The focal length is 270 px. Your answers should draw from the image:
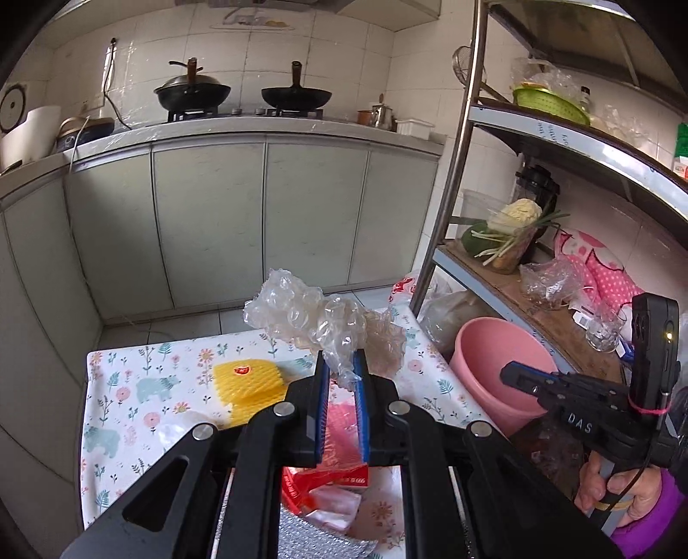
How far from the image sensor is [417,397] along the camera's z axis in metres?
0.314

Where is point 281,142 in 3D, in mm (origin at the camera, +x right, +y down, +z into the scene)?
(-203, -507, 780)

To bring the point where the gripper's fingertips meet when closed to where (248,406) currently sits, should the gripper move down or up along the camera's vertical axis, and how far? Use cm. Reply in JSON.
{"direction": "down", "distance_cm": 8.8}

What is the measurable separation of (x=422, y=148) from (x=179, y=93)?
1015 mm

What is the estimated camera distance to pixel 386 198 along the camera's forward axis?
1.079 meters

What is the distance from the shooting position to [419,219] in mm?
1223

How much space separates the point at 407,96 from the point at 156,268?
1473 mm

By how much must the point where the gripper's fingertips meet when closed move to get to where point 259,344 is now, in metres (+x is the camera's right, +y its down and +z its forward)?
(-0.111, 0.035, 0.212)

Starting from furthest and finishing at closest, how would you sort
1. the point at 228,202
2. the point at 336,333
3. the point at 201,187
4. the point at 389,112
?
the point at 389,112 > the point at 228,202 > the point at 201,187 > the point at 336,333

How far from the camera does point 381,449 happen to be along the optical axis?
6.4 cm

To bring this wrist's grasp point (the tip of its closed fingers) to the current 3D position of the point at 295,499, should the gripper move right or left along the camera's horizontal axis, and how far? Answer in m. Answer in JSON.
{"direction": "left", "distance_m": 0.036}

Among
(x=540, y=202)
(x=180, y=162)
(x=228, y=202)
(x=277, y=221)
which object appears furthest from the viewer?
(x=277, y=221)

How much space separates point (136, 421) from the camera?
8.28 inches

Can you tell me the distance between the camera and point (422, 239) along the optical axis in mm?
1290

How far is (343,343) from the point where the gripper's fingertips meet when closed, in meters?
0.016

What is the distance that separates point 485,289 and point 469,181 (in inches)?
25.44

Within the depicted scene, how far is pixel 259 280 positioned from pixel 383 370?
997 mm

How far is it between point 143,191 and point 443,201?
926mm

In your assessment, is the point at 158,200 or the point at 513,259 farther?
the point at 158,200

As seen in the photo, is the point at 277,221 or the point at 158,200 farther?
the point at 277,221

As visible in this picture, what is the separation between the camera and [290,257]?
1.061 m

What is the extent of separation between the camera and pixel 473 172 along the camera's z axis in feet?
3.022

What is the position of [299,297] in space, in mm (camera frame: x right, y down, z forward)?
(-21, 2, 127)

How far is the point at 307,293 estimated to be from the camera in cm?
13.0

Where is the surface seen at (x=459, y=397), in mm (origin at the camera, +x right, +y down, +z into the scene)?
(156, 140, 310)

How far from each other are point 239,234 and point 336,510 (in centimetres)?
92.3

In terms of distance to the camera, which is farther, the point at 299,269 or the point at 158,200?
the point at 299,269
